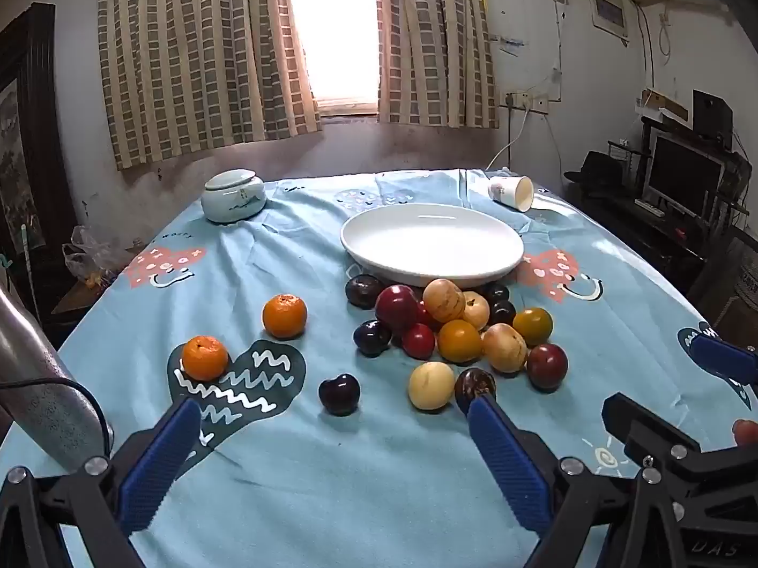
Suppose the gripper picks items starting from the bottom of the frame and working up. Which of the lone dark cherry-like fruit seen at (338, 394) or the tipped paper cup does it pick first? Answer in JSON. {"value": "the lone dark cherry-like fruit"}
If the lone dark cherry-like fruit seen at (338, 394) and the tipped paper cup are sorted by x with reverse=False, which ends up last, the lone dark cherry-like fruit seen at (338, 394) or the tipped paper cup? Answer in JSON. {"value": "the tipped paper cup"}
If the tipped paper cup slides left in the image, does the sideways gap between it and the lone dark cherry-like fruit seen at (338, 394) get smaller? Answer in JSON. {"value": "yes"}
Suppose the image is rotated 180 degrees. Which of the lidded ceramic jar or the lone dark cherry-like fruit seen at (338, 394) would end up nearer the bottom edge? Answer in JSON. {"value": "the lidded ceramic jar"}
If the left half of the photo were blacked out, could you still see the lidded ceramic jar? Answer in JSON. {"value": "no"}
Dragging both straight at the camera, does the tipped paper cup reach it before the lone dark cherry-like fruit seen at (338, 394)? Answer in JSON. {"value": "no"}
